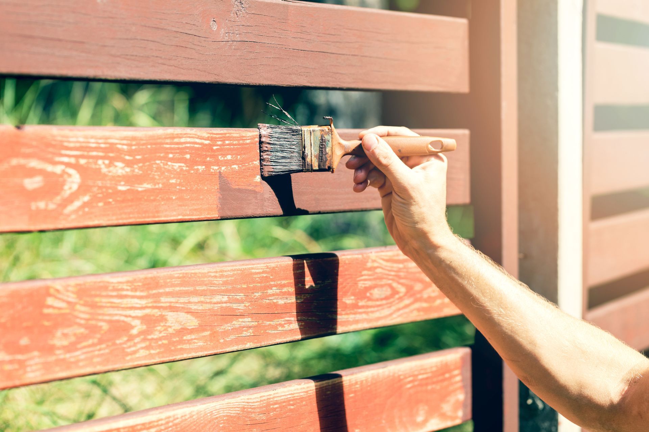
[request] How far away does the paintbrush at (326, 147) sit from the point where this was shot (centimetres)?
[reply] 69.8 centimetres
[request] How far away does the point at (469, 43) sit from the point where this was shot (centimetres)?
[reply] 88.8 centimetres
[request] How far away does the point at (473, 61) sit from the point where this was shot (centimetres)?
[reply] 88.6 centimetres
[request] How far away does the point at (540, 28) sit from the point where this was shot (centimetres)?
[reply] 90.6 centimetres
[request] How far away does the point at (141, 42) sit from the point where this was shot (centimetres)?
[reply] 65.4 centimetres
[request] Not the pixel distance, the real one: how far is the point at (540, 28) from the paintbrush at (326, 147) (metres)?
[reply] 0.418 metres
